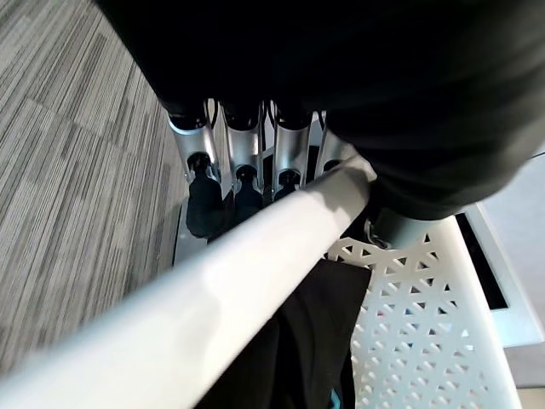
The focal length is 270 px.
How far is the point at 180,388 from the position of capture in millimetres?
50

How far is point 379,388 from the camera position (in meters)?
0.208

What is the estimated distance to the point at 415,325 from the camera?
0.559ft

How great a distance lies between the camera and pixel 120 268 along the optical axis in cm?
68.0

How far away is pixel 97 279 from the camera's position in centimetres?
63.1

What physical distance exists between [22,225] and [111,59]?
1.978 ft

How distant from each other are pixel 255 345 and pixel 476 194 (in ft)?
0.271

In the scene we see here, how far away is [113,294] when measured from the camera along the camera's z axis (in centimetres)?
64.9

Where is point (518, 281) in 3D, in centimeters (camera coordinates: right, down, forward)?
(31.5, 8.0, 34.8)

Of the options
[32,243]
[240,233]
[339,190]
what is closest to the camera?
[240,233]

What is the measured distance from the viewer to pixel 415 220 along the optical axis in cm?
9.9

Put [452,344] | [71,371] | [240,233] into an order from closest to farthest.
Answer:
[71,371] → [240,233] → [452,344]

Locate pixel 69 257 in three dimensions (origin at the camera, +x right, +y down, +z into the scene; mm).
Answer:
(-468, 84, 598)

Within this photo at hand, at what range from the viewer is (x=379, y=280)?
16.7 cm

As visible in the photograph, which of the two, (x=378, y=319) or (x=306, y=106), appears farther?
(x=378, y=319)

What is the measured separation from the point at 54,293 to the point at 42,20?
28.07 inches

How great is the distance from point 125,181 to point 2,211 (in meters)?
0.279

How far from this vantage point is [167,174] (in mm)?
894

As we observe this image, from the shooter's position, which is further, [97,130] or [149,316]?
[97,130]

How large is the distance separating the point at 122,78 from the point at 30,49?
0.239 meters

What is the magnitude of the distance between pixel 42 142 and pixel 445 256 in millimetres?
820

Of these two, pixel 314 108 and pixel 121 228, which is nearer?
pixel 314 108

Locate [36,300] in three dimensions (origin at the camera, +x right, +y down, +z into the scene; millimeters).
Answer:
(-484, 160, 530)
